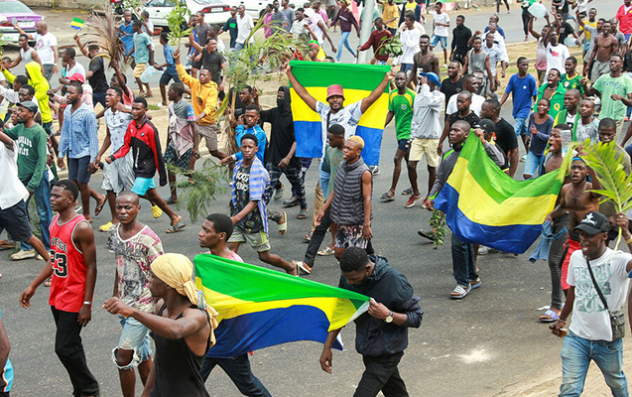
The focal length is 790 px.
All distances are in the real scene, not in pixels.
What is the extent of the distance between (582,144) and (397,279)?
2421 millimetres

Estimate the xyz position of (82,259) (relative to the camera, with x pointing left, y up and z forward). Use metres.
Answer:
(1.77, -0.46, 5.98)

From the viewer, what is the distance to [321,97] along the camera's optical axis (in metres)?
10.3

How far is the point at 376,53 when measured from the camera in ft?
48.0

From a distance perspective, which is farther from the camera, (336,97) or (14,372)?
(336,97)

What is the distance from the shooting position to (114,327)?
24.7ft

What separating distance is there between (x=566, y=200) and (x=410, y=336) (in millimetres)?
1904

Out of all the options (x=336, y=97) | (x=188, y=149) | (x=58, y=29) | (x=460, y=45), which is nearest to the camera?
(x=336, y=97)

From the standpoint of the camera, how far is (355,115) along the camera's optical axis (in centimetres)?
962

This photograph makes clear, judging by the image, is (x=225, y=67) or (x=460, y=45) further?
(x=460, y=45)

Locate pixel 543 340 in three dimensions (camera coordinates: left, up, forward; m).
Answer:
(-2.07, -1.30, 7.18)

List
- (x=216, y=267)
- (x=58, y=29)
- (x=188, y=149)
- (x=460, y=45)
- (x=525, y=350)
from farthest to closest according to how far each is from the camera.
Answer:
(x=58, y=29)
(x=460, y=45)
(x=188, y=149)
(x=525, y=350)
(x=216, y=267)

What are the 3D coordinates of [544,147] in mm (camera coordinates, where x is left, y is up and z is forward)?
(-3035, 680, 10461)

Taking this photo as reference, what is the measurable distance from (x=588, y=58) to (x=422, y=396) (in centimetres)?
1446

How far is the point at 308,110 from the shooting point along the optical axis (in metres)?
10.2

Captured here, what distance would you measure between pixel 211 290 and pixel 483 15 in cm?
2844

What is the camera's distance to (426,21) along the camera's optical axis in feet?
98.4

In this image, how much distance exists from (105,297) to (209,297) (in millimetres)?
2993

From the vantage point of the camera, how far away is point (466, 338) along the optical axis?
7.24 m

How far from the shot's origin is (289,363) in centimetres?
680

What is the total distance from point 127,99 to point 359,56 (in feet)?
12.5

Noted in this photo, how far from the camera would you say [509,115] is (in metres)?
17.1

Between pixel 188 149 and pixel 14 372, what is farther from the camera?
pixel 188 149
